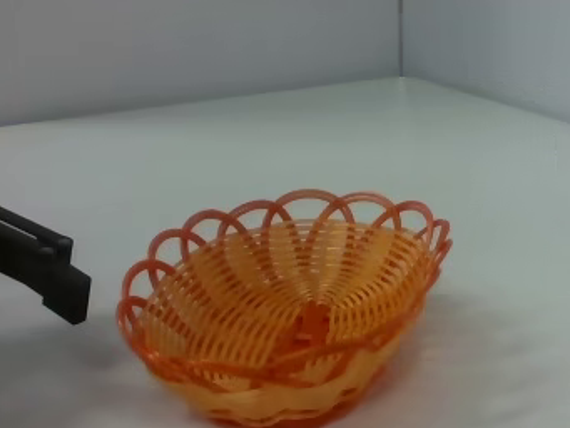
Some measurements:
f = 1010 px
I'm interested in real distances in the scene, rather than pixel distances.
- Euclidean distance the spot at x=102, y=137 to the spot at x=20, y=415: 44.5 centimetres
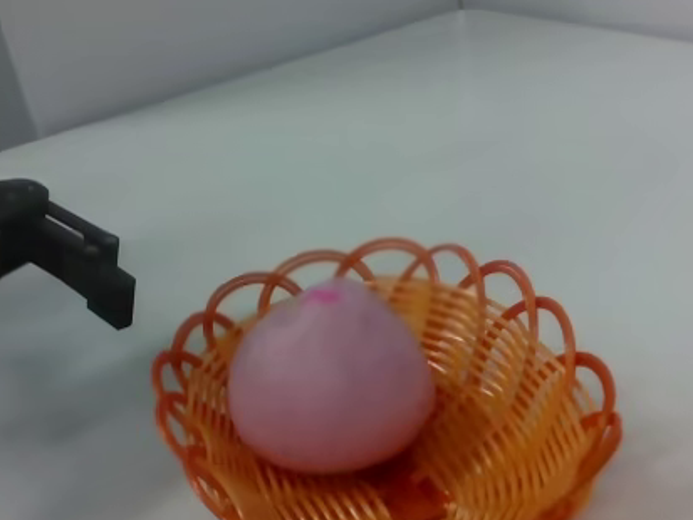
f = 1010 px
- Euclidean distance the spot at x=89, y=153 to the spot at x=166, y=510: 46.8 centimetres
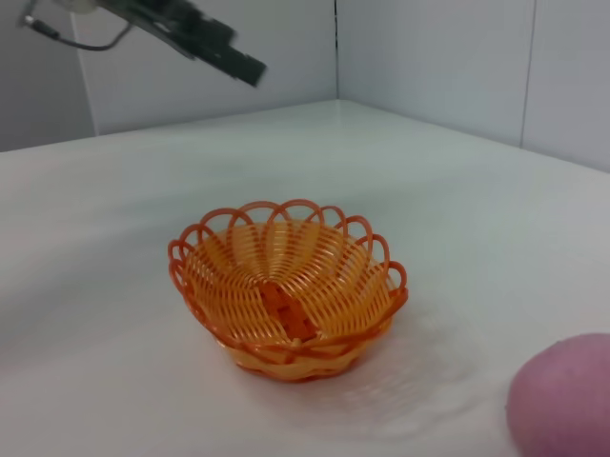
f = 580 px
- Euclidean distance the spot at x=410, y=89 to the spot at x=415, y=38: 6.9 centimetres
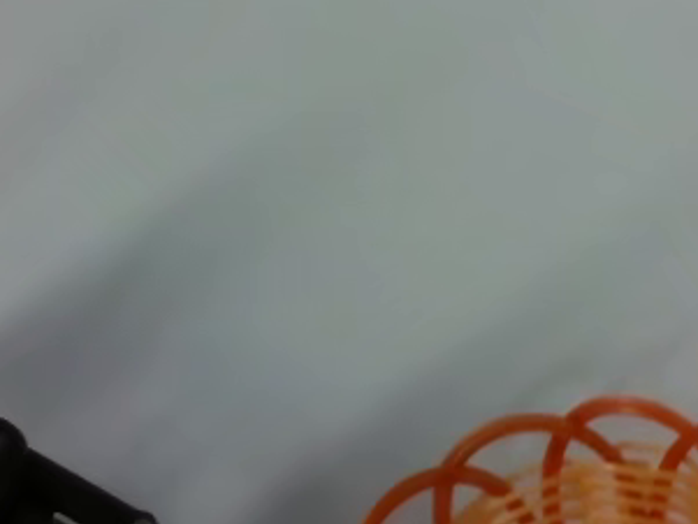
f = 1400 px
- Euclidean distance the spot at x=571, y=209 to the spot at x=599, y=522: 11.2 centimetres
